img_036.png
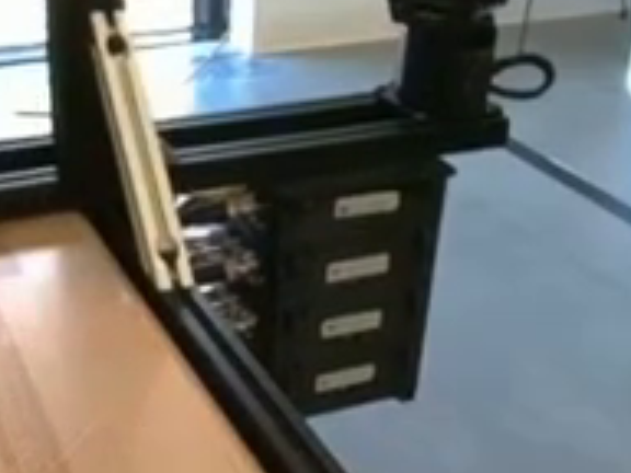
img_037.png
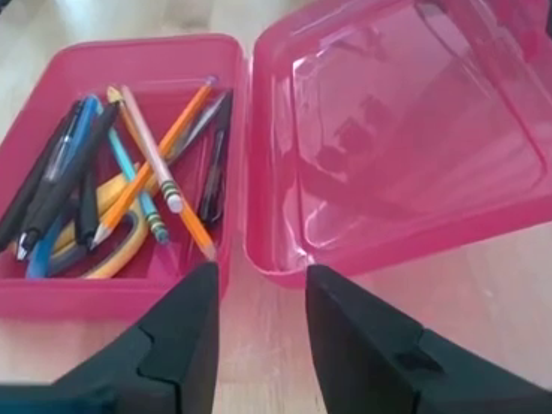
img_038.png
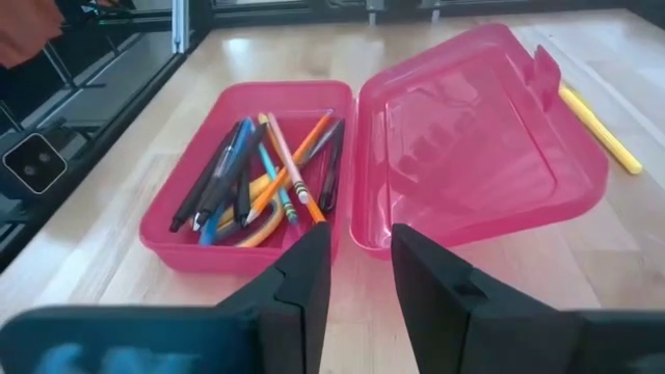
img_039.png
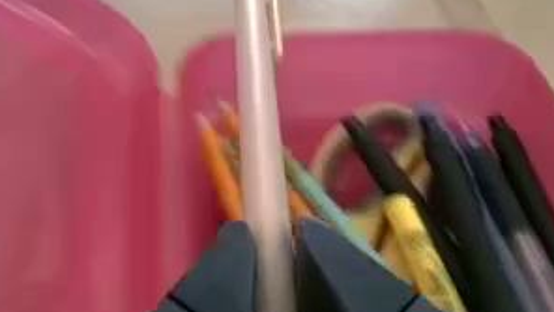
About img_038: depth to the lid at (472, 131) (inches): 9.6
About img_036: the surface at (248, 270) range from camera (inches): 26.5
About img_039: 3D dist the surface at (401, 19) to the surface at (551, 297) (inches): 7.0
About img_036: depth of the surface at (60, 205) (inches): 23.9
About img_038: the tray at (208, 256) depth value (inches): 8.4
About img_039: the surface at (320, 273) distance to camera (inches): 3.2
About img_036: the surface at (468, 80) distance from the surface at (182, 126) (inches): 7.2
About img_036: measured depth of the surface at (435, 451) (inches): 67.9
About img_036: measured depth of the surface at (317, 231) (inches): 26.3
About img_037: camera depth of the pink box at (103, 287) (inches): 7.7
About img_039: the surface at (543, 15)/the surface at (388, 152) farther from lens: surface at (543, 15)
